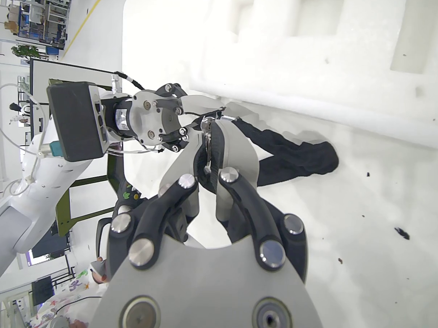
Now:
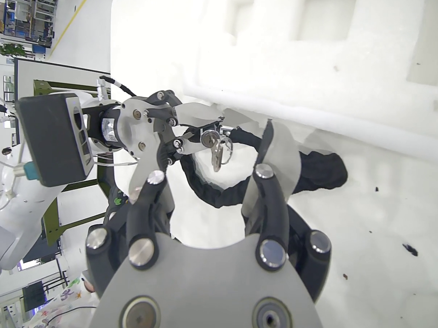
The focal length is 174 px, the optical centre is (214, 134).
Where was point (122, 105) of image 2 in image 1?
[134, 97]
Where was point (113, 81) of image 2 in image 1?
[126, 77]
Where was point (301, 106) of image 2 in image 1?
[295, 96]
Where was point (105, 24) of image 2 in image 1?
[116, 26]
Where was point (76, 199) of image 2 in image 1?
[86, 194]
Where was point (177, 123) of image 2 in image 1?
[183, 112]
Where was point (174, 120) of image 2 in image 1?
[180, 109]
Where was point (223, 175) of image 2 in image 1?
hidden
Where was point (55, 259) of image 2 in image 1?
[64, 255]
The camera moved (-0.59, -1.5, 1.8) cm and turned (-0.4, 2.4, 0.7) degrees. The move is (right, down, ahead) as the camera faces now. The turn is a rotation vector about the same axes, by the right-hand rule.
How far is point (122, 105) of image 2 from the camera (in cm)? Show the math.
Match in image 1: (134, 97)
Lens distortion: small
Without the rotation = (134, 97) rotated by (0.4, -2.4, -0.7) degrees = (124, 96)
Disparity in y = 96 - 105 = -9 px, too small to triangulate
Estimated depth ≈ 20.4 cm
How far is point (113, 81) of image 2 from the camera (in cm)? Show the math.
Match in image 1: (126, 77)
Lens distortion: small
Without the rotation = (126, 77) rotated by (0.4, -2.4, -0.7) degrees = (116, 75)
Disparity in y = 75 - 81 = -6 px, too small to triangulate
Estimated depth ≈ 24.2 cm
